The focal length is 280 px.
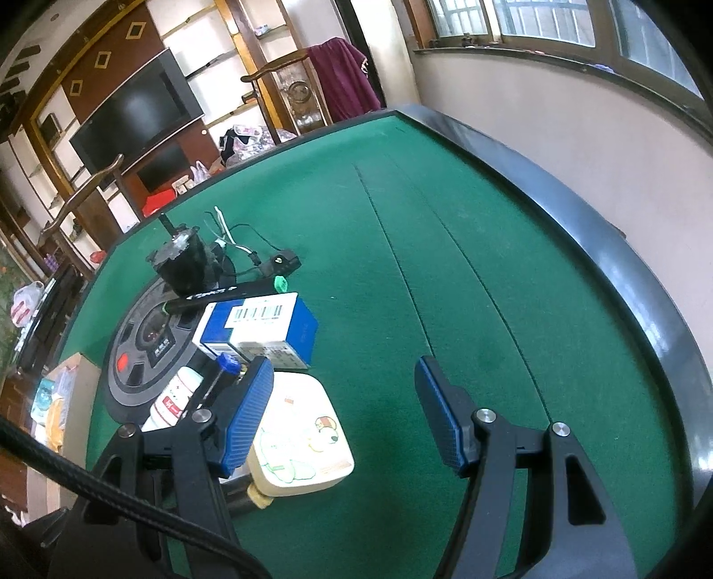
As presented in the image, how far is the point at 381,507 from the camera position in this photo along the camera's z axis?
97 millimetres

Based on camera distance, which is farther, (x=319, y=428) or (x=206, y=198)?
(x=206, y=198)

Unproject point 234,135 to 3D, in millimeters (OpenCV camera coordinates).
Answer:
(-646, -947, 1348)

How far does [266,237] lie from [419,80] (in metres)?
1.703

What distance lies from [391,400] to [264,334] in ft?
0.246

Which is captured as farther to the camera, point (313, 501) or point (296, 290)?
point (296, 290)

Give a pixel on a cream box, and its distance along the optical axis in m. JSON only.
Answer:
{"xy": [303, 439], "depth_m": 0.103}

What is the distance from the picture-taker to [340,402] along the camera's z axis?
0.139m

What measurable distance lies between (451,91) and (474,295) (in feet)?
4.917

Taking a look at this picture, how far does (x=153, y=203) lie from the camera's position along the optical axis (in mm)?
1710

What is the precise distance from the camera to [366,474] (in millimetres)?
110

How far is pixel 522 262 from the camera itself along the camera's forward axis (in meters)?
0.154

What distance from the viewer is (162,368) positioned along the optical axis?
0.653ft

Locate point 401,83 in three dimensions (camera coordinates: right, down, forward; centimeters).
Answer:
(33.8, -122.0, 121.7)

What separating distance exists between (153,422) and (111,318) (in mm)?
294

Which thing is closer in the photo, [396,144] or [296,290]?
[296,290]

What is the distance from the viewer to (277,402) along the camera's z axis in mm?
113

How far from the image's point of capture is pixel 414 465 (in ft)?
0.348
